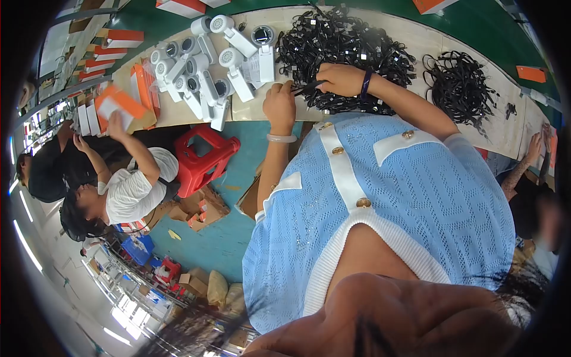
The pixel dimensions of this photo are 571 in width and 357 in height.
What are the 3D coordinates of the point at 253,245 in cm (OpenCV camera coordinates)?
(-5.6, 11.1, 26.2)

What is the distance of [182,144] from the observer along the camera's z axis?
3.343 ft

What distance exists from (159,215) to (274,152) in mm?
1880

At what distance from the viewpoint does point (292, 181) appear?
0.26 m

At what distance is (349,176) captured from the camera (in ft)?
0.68

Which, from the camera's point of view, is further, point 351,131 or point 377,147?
point 351,131

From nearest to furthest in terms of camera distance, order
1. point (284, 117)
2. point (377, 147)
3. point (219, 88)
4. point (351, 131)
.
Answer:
point (377, 147), point (351, 131), point (284, 117), point (219, 88)

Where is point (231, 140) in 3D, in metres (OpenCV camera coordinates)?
(-0.447, -0.245, 1.341)

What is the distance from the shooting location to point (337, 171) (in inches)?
8.56

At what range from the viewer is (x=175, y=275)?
2440mm

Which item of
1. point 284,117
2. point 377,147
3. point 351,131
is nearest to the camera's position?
point 377,147

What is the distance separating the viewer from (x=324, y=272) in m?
0.17

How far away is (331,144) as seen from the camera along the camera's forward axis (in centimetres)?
26.0

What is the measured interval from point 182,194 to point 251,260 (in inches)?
39.56

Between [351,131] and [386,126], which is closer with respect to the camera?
[386,126]

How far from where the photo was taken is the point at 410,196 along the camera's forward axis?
169 millimetres

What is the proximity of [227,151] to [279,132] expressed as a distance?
97.9 cm

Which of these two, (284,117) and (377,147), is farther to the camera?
(284,117)

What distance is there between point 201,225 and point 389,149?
73.83 inches

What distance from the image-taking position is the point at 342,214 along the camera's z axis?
0.661 ft

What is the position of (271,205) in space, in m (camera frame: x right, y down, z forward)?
(-0.029, 0.050, 0.278)

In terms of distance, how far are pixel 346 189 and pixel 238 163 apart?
1388 mm

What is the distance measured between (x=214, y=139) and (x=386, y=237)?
1297 mm
